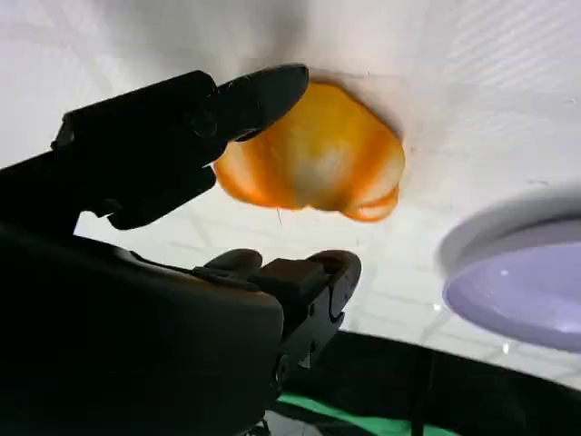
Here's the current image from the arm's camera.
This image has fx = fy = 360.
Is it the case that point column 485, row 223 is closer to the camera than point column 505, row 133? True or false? False
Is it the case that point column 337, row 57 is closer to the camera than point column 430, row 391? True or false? True
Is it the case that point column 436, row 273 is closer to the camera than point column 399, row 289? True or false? True
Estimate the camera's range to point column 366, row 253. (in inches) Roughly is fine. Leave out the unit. 12
